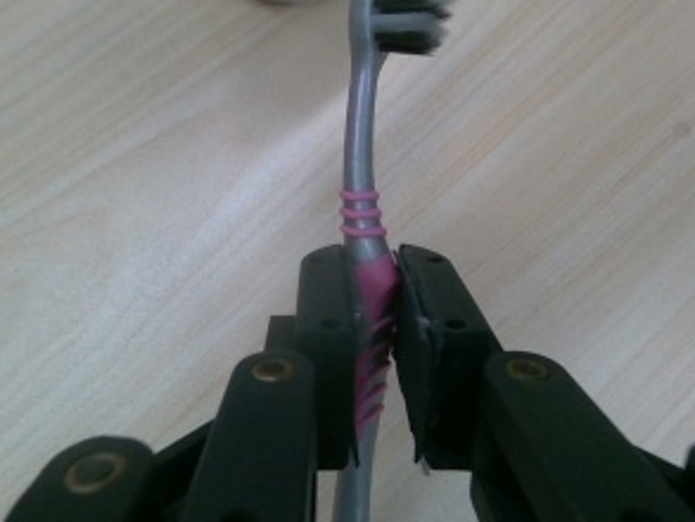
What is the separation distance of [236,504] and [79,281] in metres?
0.122

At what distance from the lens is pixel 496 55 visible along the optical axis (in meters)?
0.177

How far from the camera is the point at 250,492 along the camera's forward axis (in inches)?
2.02

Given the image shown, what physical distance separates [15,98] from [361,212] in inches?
4.69

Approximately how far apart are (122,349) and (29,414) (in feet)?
0.103

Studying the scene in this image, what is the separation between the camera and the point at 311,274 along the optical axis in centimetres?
9.6

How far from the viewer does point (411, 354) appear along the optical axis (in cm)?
9.0

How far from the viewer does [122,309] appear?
15.1 centimetres

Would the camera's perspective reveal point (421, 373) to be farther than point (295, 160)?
No

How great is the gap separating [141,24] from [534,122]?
0.437ft

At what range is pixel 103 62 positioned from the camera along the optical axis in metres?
0.155

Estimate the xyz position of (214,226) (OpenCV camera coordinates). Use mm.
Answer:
(-41, -11, 157)

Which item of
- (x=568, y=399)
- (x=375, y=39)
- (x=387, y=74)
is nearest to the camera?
(x=568, y=399)

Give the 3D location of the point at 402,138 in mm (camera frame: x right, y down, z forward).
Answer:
(18, -40, 169)

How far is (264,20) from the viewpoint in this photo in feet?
0.540

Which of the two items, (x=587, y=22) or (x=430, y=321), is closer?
(x=430, y=321)

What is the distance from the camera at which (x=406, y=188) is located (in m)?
0.168

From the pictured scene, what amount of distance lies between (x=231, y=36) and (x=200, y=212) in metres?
0.058

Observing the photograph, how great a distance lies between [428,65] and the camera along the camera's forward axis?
0.173 meters

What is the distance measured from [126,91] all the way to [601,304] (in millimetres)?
169

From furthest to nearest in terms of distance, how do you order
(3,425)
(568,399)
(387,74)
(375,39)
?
(387,74) → (3,425) → (375,39) → (568,399)

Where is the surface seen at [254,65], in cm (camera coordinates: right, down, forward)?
(-3.0, -6.3, 16.3)

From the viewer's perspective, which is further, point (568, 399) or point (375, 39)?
point (375, 39)
